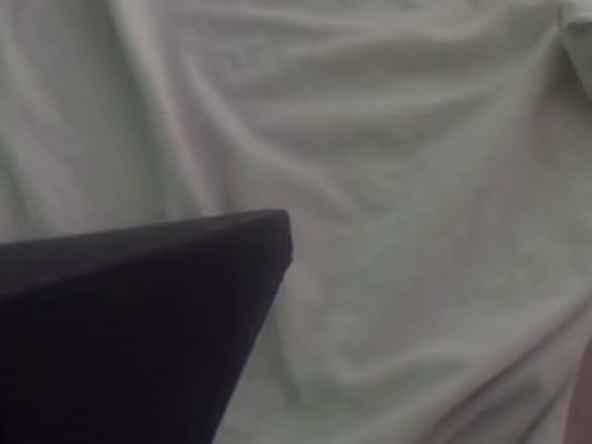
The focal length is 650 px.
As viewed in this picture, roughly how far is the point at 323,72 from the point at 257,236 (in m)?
0.250

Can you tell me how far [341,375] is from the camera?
28.6cm

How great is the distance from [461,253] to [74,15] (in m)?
0.268

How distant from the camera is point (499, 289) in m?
0.291

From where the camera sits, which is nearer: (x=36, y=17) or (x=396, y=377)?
(x=396, y=377)

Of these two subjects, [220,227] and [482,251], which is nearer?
[220,227]

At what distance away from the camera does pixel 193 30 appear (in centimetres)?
35.9

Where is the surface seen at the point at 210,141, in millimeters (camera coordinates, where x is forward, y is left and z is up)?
(333, 45, 40)

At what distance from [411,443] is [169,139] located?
0.621 feet

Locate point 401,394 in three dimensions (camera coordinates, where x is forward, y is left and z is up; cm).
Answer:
(27.9, -4.3, -7.8)

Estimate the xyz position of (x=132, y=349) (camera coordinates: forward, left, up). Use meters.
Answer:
(0.076, 0.020, -0.016)

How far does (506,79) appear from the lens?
328mm

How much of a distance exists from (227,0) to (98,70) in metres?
0.087

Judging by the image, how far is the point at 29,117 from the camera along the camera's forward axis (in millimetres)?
349

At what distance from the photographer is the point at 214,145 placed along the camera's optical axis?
332 millimetres

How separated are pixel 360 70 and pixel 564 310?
164 mm

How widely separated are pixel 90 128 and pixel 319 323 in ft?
0.528

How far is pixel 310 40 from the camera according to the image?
34.9 cm

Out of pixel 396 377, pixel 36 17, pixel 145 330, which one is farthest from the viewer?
pixel 36 17

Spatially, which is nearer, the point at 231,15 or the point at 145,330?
the point at 145,330

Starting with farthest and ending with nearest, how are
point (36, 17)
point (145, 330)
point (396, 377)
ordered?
point (36, 17)
point (396, 377)
point (145, 330)

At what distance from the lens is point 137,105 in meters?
0.345

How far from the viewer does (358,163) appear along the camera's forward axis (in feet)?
1.050
